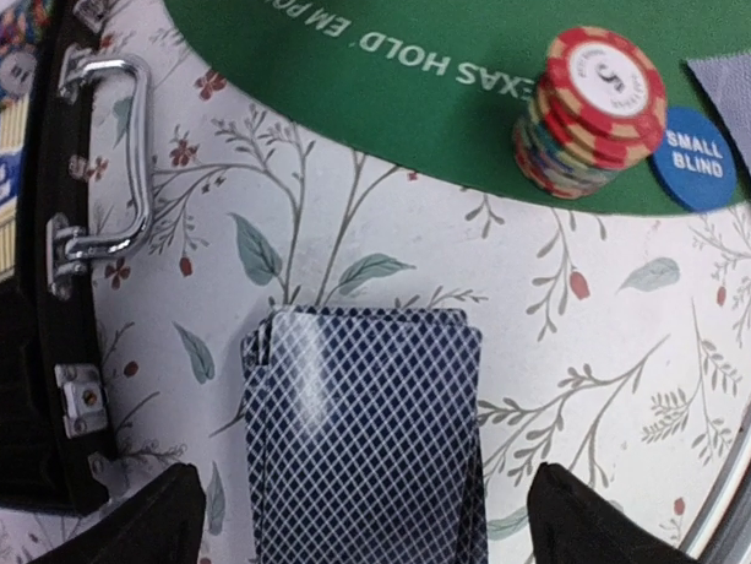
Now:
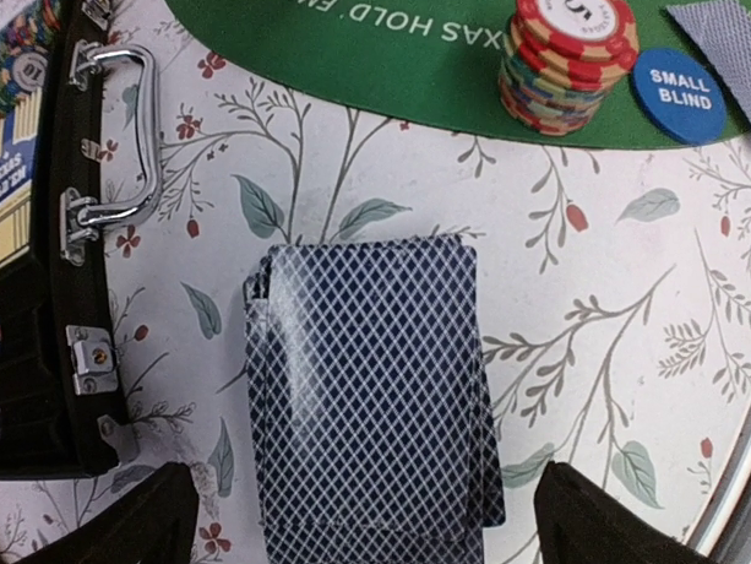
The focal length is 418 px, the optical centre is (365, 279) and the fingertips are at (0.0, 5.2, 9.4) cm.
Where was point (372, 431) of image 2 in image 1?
[366, 494]
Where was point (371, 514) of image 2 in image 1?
out of view
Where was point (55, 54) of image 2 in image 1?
[44, 58]
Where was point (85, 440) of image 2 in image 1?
[76, 481]
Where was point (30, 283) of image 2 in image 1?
[15, 312]
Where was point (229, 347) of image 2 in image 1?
[223, 394]
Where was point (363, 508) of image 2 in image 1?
[354, 561]
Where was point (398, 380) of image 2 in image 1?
[395, 450]
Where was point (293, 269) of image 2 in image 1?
[294, 336]
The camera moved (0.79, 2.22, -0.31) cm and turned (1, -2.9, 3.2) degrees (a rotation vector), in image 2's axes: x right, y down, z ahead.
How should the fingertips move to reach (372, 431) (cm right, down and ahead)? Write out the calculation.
Match in image 1: (366, 494)
Lens distortion: too large to triangulate
Depth by eye ≈ 10.7 cm
Right of the camera ≈ 0.2 cm
Down from the camera ≈ 4.1 cm
From the fingertips = (right, down, depth) - fingertips = (0.2, 4.1, 10.7) - (0.0, 5.2, 9.4) = (0.2, -1.1, 1.3) cm
Is that point where the fingertips would close? no
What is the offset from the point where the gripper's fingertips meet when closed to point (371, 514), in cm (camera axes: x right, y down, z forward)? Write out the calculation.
Match in image 1: out of view, so can't triangulate
Depth by eye ≈ 10.4 cm
Right of the camera ≈ 0.2 cm
Down from the camera ≈ 6.5 cm
From the fingertips = (right, down, depth) - fingertips = (0.2, 6.5, 10.4) - (0.0, 5.2, 9.4) = (0.2, 1.3, 1.0) cm
Is that point where the fingertips would close? maybe
